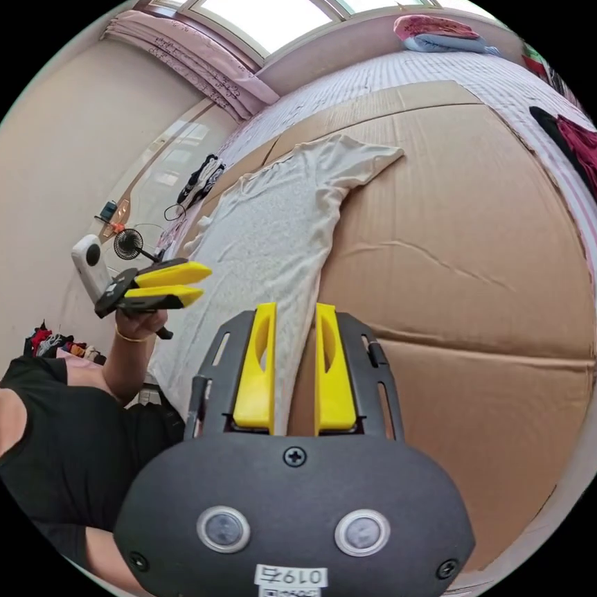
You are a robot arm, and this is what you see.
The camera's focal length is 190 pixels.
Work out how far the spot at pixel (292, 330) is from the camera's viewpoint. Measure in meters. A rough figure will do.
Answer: approximately 0.24 m
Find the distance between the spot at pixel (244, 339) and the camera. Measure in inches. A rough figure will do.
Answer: approximately 3 in
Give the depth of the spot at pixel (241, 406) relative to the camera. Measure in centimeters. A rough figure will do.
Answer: approximately 6 cm
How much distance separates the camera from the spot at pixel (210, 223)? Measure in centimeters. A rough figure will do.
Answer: approximately 61 cm
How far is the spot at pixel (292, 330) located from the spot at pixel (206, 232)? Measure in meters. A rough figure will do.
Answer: approximately 0.53 m
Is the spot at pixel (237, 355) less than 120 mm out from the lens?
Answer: yes
